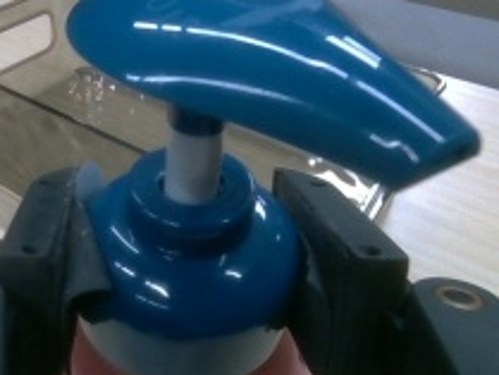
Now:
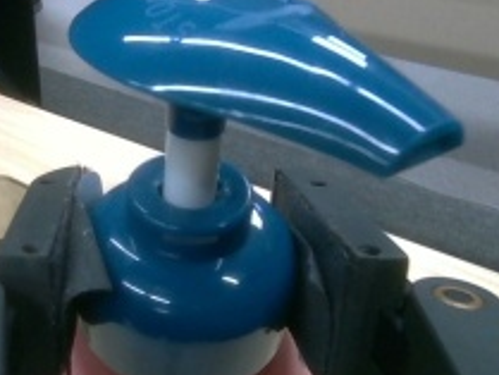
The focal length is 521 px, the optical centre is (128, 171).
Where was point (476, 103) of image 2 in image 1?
out of view
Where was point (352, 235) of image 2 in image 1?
on the gripper
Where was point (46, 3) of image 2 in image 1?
out of view
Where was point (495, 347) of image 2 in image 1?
on the gripper
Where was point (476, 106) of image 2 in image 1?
out of view
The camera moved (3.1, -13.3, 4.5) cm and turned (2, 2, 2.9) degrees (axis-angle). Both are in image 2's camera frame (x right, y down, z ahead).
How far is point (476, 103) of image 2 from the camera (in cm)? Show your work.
Same point in image 1: out of view, so can't triangulate
Depth by eye ≈ 184.0 cm
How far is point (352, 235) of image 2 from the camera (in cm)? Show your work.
Same point in image 1: it moves with the camera, so can't triangulate
Depth by eye ≈ 7.6 cm
